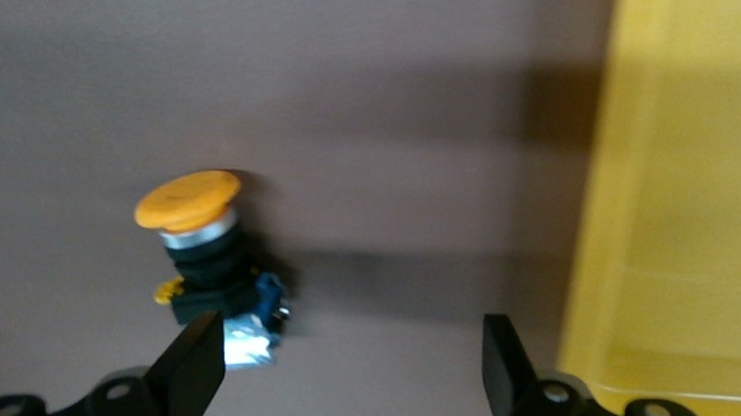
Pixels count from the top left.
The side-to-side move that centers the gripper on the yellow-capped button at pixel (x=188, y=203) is 6 cm to the left.
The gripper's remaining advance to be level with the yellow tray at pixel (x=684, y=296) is 4 cm.
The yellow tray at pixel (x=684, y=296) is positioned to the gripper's right.
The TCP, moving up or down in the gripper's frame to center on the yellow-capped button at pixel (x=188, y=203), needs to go 4 cm up.
